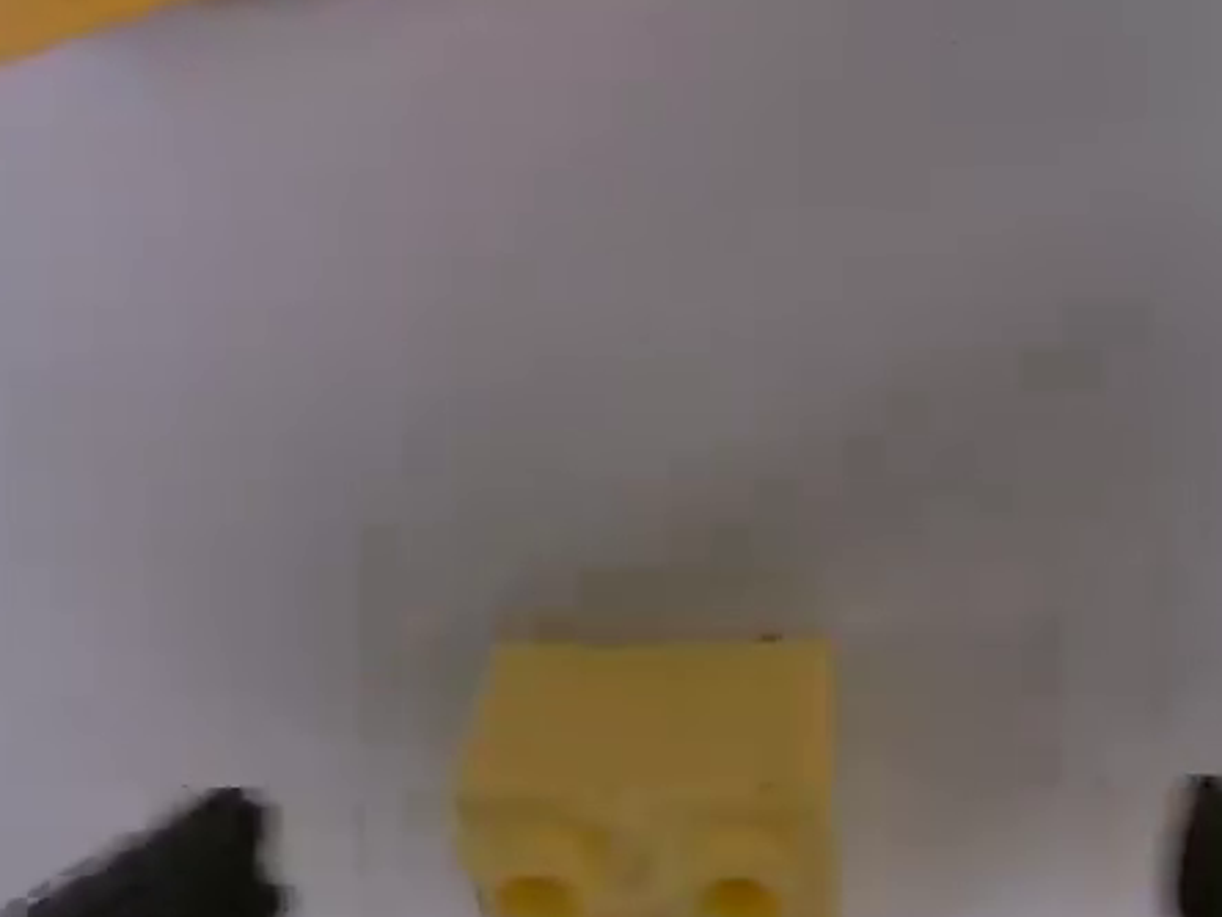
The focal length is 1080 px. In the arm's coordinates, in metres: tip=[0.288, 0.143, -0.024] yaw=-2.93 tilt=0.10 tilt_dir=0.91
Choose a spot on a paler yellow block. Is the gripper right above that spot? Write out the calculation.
Paler yellow block: pixel (645, 786)
Going straight down, the gripper lands at: (721, 843)
Error right in the image ≈ -0.006 m
Error up in the image ≈ 0.011 m
Image right, in the arm's axes = (cos(yaw), sin(yaw)) = (cos(-2.93), sin(-2.93)) = (-0.978, -0.210)
Image up, in the arm's axes = (-sin(yaw), cos(yaw)) = (0.210, -0.978)
Move = error right × image right + error up × image up = -0.006 × (-0.978, -0.210) + 0.011 × (0.210, -0.978) = (0.008, -0.009) m
New position = tip + move = (0.288, 0.143) + (0.008, -0.009) = (0.296, 0.134) m
Distance to move = √(0.008² + (-0.009)²) = 0.012 m
Lined up (within 0.02 m)? 0.012 < 0.02, so yes
